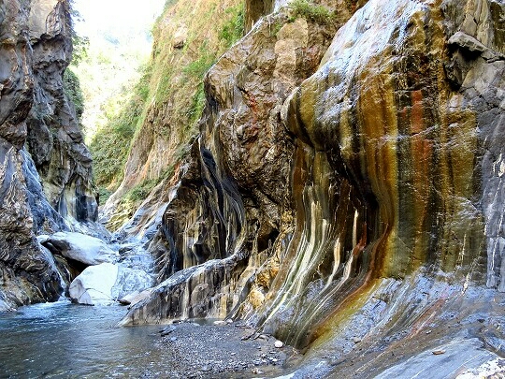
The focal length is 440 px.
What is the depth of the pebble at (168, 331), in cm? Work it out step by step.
Opposite edges: (160, 335), (175, 325)
Actual span ≈ 32.9 cm
Span in the image = √((175 − 160)² + (335 − 325)²) = 18 px
Depth = focal length × actual span ÷ span in the image = 440 × 32.9 ÷ 18 = 804.2 cm
